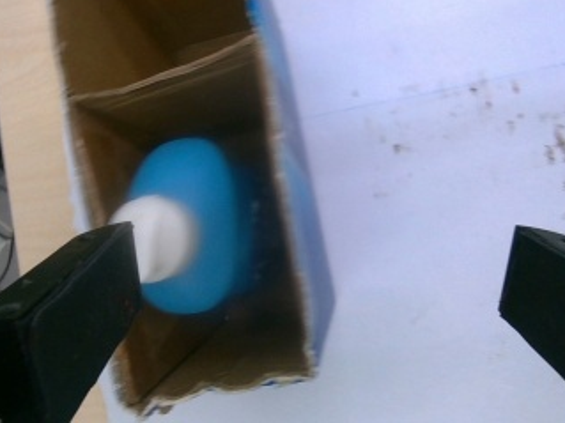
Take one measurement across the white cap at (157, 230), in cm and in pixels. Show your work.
Physical span ≈ 3.3 cm
Endpoints: (142, 197), (178, 273)
Span in the image = √((178 − 142)² + (273 − 197)²) = 84 px
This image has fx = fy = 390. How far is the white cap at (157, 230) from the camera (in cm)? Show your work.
Depth = focal length × physical span ÷ span in the image = 390 × 3.3 ÷ 84 = 15.3 cm
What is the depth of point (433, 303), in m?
0.313
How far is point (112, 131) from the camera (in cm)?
20.9
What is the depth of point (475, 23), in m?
0.309
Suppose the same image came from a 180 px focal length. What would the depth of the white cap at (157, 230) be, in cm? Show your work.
Depth = focal length × physical span ÷ span in the image = 180 × 3.3 ÷ 84 = 7.1 cm
